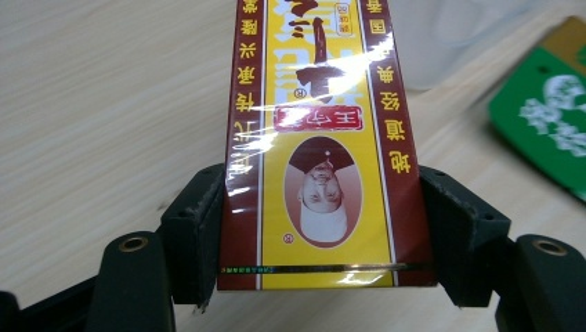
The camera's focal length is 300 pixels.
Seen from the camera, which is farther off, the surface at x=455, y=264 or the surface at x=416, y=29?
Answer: That would be the surface at x=416, y=29.
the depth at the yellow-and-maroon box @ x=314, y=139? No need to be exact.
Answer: That's 8 cm.
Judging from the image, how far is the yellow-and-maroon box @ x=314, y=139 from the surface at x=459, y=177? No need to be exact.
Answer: About 15 cm apart.
